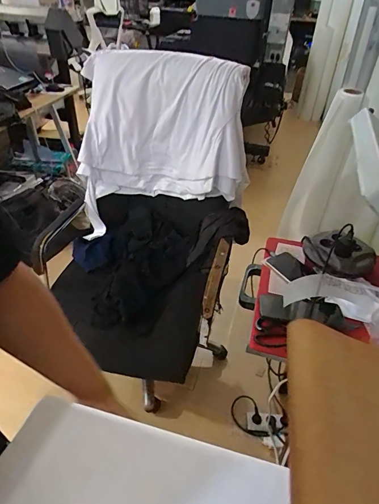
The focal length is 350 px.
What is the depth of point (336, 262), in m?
0.809
